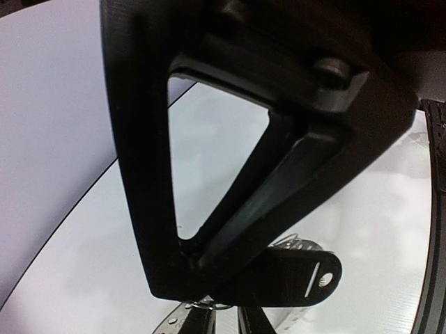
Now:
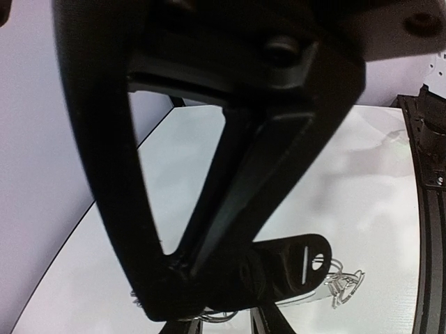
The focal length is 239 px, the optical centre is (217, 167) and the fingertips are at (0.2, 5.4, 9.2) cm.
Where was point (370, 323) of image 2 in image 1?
[370, 318]
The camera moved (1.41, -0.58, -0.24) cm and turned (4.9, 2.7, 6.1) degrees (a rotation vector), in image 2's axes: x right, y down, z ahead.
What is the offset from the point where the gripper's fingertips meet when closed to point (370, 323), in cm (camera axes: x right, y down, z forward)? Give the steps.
In image 1: (370, 318)
Lens distortion: too large to triangulate
Depth ≈ 21.2 cm
Right of the camera ≈ 19.2 cm
Down from the camera ≈ 19.6 cm
From the fingertips = (right, down, depth) - fingertips = (19.2, 19.6, 21.2) - (0.2, 5.4, 9.2) = (19.0, 14.2, 12.0) cm
Would the fingertips close on that exact spot? no
